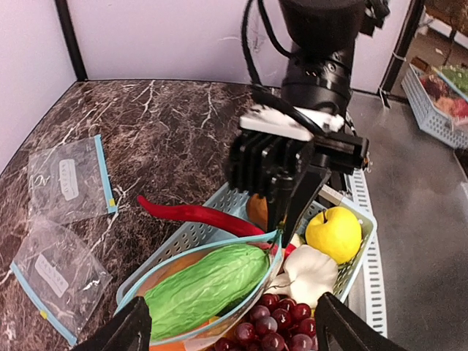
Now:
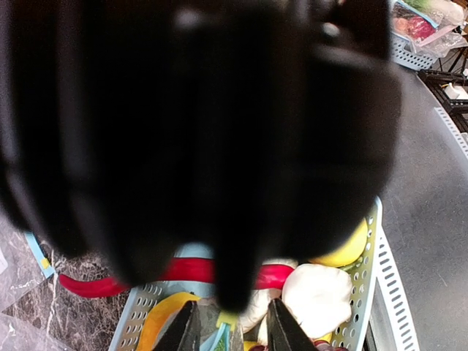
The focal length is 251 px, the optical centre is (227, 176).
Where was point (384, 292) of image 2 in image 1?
[367, 310]
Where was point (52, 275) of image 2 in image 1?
[113, 213]
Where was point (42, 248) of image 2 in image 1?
[113, 193]
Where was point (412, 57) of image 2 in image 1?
[451, 135]
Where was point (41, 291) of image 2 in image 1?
[98, 222]
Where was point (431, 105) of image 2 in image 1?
[459, 180]
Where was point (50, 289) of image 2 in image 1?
[107, 222]
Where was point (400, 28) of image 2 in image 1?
[444, 107]
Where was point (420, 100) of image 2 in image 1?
[448, 173]
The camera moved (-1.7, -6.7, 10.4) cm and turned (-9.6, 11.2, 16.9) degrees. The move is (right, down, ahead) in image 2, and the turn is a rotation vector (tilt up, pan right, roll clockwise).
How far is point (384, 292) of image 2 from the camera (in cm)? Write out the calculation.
Same point in image 1: (367, 310)
Lens distortion: too large to triangulate
Depth ≈ 26.0 cm
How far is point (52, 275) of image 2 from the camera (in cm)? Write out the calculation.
Same point in image 1: (113, 213)
Lens distortion: too large to triangulate
Depth ≈ 26.3 cm
